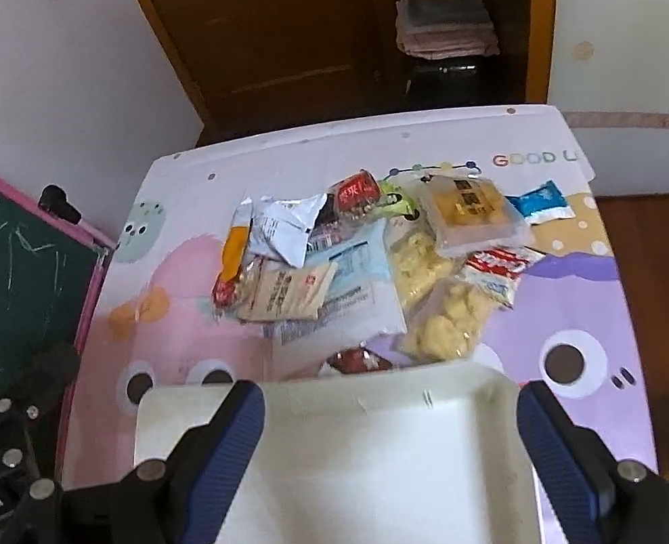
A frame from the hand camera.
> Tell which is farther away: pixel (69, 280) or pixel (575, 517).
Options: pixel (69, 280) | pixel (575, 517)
pixel (69, 280)
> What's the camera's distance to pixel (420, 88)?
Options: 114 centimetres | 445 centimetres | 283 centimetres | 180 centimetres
114 centimetres
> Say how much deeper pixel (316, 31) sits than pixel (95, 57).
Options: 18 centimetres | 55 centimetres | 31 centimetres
31 centimetres
